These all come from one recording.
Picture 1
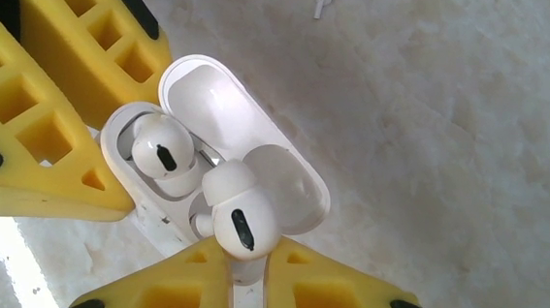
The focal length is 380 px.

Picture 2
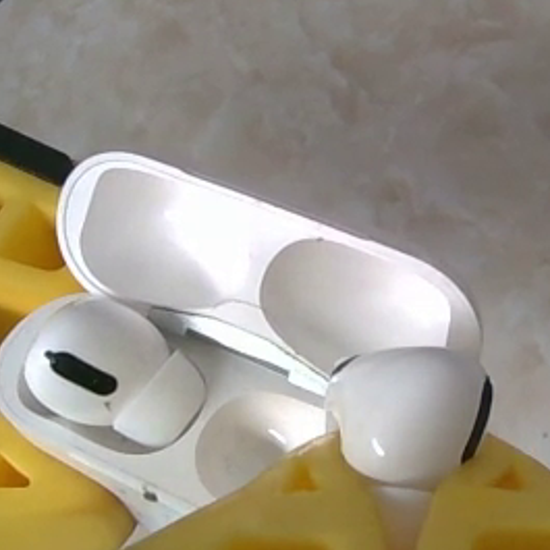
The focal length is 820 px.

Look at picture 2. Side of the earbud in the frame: right.
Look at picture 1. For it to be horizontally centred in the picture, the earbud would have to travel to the right.
